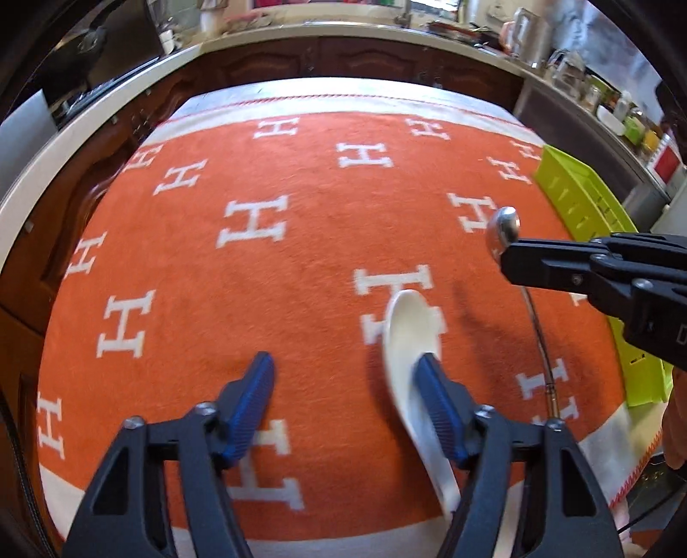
Prompt: Range to the white spoon at column 413, row 340 in mm?
Response: 118 mm

Prompt: the camera and the orange cloth at column 299, row 240 less than 90 mm apart? Yes or no?
Response: No

Prompt: Need depth of the surface at column 216, row 278 from the camera. (Unit: mm)
Response: 145 mm

Prompt: Quick one: depth of the surface at column 256, row 98 in mm?
Response: 306 mm

Prompt: Of the surface at column 320, row 244 and the surface at column 503, row 380, which lies nearer to the camera?
Response: The surface at column 503, row 380

Prompt: Is it more than 380 mm from the camera to the surface at column 343, row 183? Yes or no?
Response: No

